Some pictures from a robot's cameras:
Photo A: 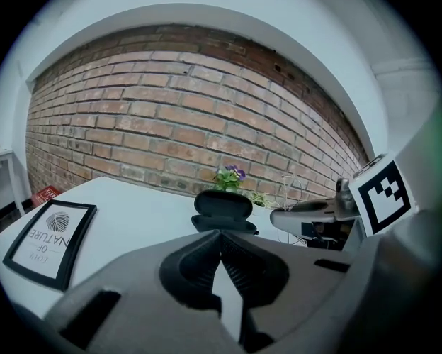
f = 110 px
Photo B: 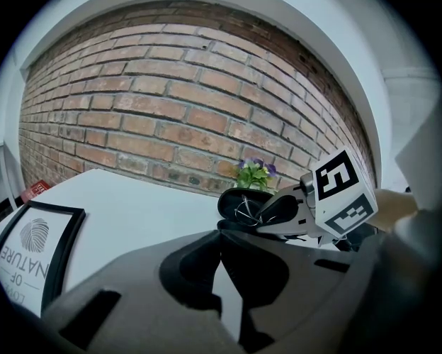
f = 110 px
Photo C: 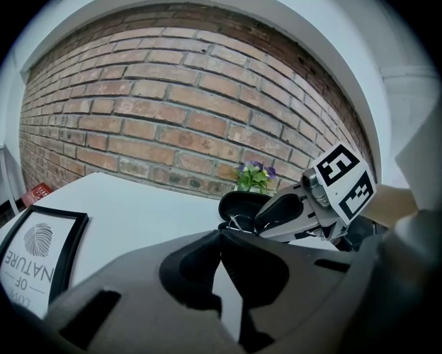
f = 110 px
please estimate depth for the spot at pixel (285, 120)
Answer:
~0.31 m
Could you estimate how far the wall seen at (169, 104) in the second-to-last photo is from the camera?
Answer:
~0.24 m
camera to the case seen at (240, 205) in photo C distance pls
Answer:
~0.23 m
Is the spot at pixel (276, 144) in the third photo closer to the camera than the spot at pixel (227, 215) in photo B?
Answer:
no
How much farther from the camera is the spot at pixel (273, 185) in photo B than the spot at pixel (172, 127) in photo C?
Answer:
0.11 m
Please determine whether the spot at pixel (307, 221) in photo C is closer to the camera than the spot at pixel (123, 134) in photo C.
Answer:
yes
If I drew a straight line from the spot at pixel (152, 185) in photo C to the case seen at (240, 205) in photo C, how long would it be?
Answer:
~0.26 m
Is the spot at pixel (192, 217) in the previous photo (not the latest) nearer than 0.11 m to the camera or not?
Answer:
no
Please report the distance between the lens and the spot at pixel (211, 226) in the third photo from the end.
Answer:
~0.24 m
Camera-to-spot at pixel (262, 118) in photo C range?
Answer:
~0.29 m
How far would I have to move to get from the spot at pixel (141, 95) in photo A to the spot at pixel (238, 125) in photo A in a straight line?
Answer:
~0.37 m
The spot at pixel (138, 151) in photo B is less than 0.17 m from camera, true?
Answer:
no
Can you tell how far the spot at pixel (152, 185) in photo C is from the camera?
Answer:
~0.30 m
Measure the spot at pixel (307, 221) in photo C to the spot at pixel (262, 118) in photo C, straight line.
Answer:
~0.29 m
